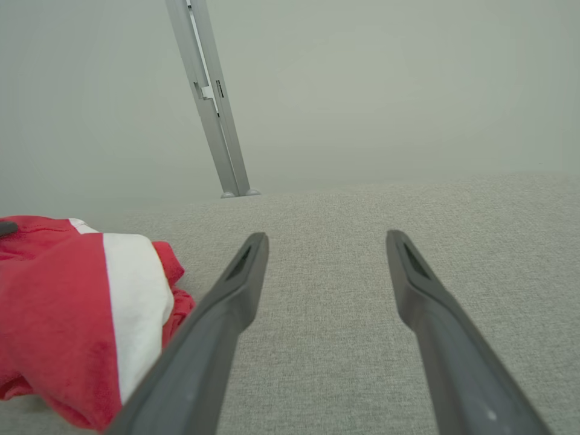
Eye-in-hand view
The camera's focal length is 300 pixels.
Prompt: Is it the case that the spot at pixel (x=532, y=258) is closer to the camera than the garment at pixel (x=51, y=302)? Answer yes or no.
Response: no

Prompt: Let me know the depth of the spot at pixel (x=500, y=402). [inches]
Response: 2.0 in

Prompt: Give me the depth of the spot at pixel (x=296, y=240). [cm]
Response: 32.0 cm

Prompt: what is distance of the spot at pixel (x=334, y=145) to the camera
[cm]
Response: 69.8 cm

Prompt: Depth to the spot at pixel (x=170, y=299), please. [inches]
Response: 7.6 in

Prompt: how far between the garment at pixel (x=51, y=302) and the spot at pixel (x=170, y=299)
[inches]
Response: 2.3 in

